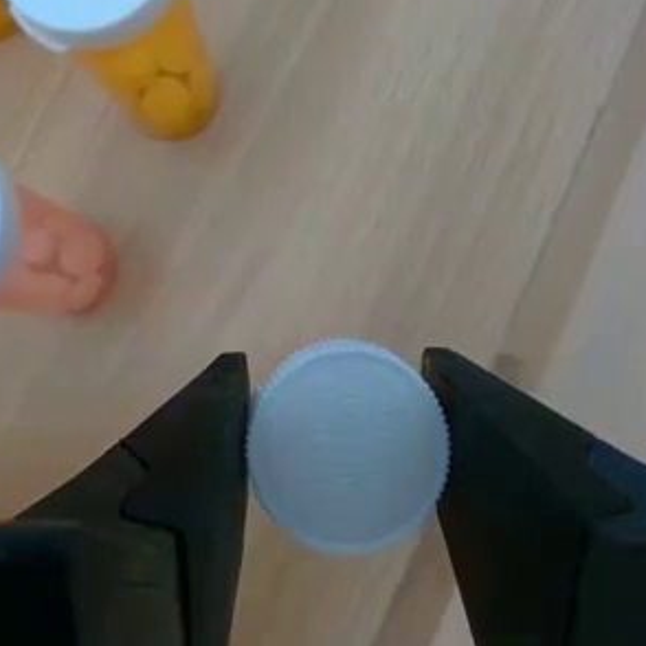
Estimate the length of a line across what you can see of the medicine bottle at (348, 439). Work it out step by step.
Actual span ≈ 2.7 cm
Opposite edges: (348, 339), (348, 552)
Apparent span = 552 − 339 = 213 px
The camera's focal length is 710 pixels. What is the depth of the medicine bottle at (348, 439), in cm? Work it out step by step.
Depth = focal length × actual span ÷ apparent span = 710 × 2.7 ÷ 213 = 9.0 cm
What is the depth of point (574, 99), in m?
0.156
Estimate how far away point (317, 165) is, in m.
0.159
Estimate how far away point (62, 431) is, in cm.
15.7
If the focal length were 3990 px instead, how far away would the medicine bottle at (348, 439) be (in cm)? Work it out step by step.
Depth = focal length × actual span ÷ apparent span = 3990 × 2.7 ÷ 213 = 50.6 cm
